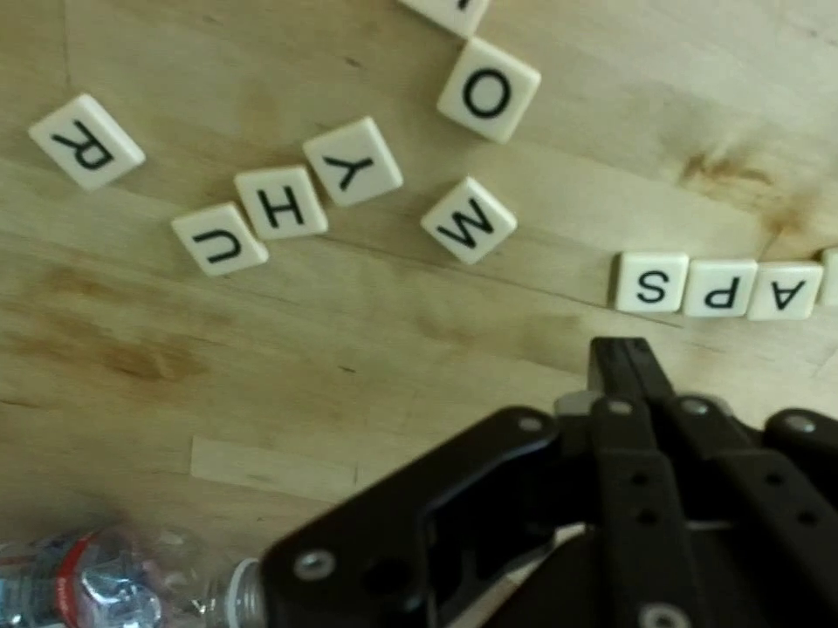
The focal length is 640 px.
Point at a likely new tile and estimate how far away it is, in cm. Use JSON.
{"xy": [493, 81], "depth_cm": 14.6}
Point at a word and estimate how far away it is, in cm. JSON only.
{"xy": [718, 289], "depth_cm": 18.3}
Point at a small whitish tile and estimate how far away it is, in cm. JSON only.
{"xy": [78, 133], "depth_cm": 15.3}
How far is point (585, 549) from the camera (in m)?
0.091
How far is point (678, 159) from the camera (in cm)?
16.2
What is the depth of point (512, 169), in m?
0.164
